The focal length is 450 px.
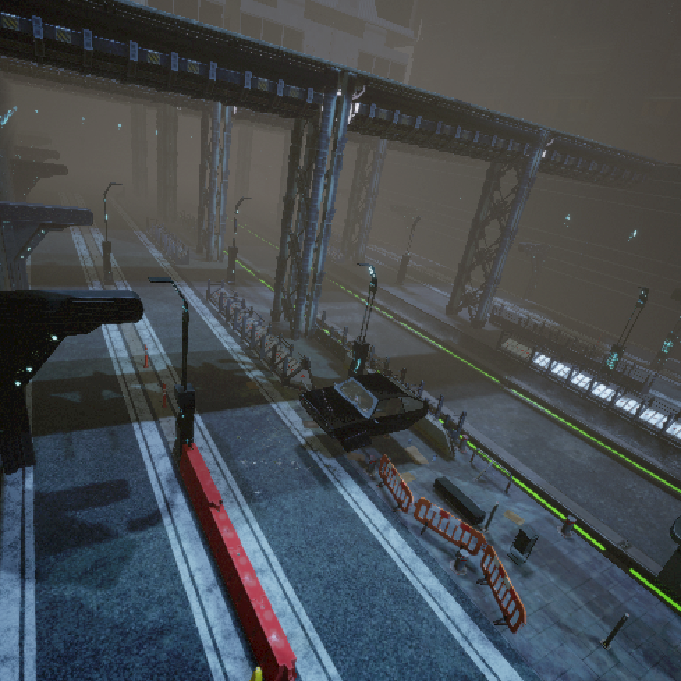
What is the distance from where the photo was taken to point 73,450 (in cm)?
1271

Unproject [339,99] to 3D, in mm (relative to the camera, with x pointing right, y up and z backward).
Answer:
(-116, 10396, -20522)

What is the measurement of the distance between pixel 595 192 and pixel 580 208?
1.55 metres

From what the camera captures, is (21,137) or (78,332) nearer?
(78,332)

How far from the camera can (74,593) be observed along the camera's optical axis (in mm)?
8706

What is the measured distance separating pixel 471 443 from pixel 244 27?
54.4m

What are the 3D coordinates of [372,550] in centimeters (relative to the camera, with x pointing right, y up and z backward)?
(83, -557, -1132)

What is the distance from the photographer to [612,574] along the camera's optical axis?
12144 millimetres

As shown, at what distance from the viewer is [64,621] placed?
321 inches

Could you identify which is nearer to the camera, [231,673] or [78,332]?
[231,673]

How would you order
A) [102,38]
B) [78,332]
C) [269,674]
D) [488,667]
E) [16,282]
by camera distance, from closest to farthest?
1. [269,674]
2. [488,667]
3. [78,332]
4. [102,38]
5. [16,282]

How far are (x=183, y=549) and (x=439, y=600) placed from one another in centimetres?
630

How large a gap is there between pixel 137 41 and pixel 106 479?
14294mm

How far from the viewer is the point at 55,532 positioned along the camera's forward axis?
9.99m

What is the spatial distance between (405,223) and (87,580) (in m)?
50.4

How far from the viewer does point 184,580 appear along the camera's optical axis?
9.49m

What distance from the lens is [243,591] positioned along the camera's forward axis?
886 centimetres

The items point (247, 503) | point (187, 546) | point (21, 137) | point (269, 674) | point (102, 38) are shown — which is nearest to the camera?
point (269, 674)

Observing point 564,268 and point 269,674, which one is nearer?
point 269,674

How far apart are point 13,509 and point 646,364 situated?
34.9 meters

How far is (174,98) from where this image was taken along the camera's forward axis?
29.8 m

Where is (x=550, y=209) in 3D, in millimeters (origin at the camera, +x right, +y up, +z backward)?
(18059, 11040, -40492)

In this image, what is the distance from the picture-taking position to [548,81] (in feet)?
183
